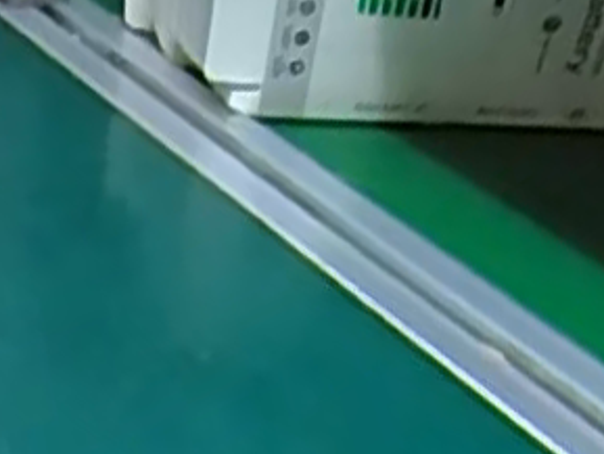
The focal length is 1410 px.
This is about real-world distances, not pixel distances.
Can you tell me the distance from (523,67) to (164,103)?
5.10 inches

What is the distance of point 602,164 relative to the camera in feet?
1.76

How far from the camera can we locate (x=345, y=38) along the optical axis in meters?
0.48

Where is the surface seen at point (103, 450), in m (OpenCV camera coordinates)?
(-0.084, 0.095, 0.598)

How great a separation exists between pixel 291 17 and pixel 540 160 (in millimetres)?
117

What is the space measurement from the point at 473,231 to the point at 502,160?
0.211 ft

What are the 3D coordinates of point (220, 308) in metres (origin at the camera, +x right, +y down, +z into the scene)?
(-0.031, 0.031, 0.545)

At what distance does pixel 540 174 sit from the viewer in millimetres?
533

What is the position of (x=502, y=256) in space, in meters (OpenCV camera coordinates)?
(0.065, 0.009, 0.460)

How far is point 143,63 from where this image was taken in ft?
1.76

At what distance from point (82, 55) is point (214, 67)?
0.291ft

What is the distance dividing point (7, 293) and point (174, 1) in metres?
0.15

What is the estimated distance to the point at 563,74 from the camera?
1.668 feet

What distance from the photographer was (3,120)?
0.57 meters

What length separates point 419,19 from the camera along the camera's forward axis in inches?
18.82

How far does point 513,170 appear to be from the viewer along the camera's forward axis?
0.53 metres

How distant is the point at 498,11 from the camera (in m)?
0.49

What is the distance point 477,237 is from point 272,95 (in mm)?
85
